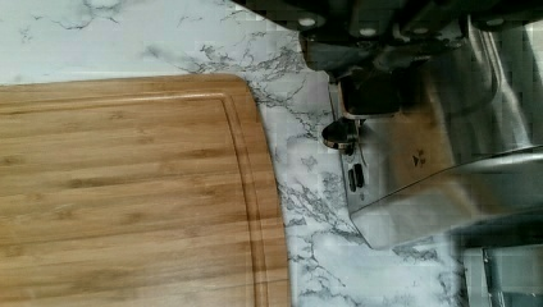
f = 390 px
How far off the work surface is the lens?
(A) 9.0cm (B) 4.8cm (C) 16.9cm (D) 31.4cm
D
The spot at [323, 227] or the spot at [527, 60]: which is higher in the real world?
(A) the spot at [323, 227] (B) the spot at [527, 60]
B
